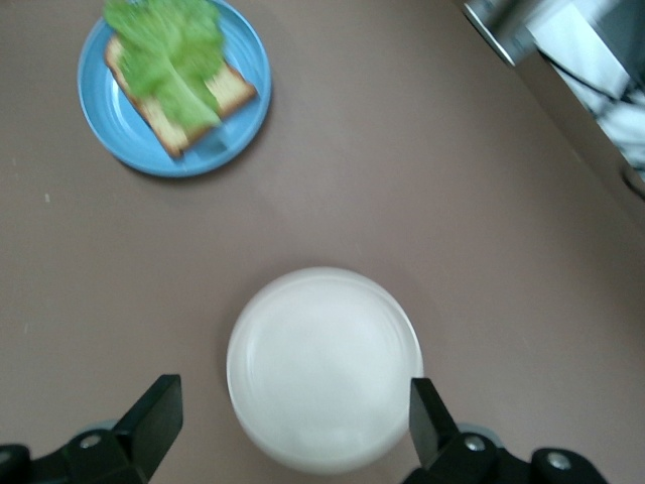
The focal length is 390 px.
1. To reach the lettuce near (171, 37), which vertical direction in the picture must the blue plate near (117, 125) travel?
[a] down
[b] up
[b]
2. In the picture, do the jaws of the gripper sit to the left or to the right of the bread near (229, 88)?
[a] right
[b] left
[a]
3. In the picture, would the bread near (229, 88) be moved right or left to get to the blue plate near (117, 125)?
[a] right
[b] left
[b]
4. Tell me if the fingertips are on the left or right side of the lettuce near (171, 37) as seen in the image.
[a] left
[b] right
[b]
